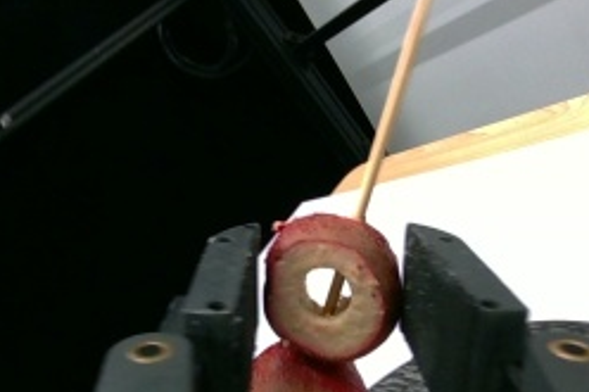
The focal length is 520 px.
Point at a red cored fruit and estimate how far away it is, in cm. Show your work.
Pixel: (321, 241)
Edge pixels: (332, 215), (332, 359)
Apparent size = 359 - 215 = 144 px
Actual size ~ 2.5 cm
Depth = focal length * actual size / apparent size = 520 * 2.5 / 144 = 9.0 cm
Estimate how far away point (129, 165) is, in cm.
136.8
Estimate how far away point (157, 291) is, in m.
1.393
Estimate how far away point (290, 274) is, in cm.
8.6
